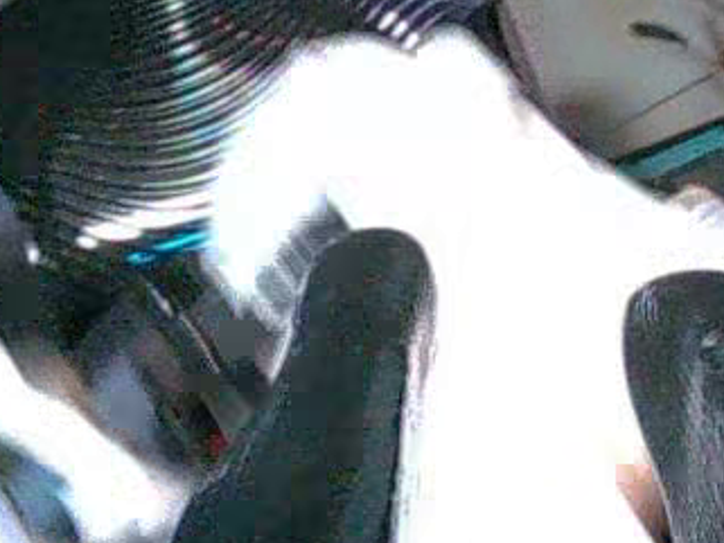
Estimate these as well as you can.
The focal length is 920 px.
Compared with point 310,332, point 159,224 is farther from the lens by 0.629 m.
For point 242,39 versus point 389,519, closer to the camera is point 389,519.
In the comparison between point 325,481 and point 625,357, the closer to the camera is point 325,481.
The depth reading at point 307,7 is 0.688 m.
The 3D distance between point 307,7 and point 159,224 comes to 0.198 m.
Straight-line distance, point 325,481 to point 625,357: 0.048 m.
